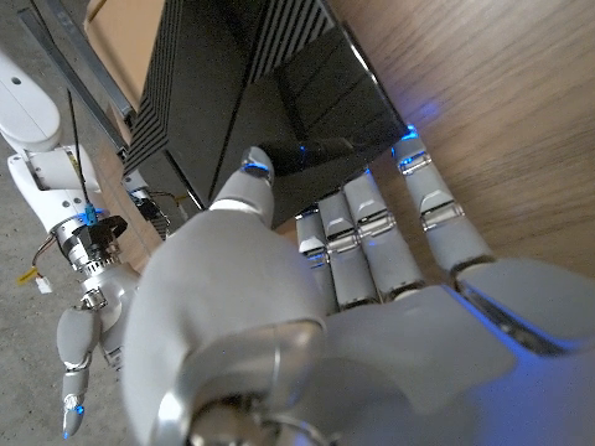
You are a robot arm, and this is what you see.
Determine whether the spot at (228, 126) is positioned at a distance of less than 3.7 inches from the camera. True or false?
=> False
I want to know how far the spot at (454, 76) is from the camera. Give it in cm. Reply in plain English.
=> The camera is separated from the spot at (454, 76) by 16.1 centimeters.
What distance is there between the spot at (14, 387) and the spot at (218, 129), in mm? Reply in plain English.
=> The Euclidean distance from the spot at (14, 387) to the spot at (218, 129) measures 784 millimeters.
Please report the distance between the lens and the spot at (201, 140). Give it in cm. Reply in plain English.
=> The distance from the camera to the spot at (201, 140) is 17.1 centimeters.
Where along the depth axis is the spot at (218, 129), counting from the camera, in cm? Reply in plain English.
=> From the lens, the spot at (218, 129) is about 15.9 centimeters away.
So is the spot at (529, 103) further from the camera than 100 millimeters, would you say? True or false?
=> True
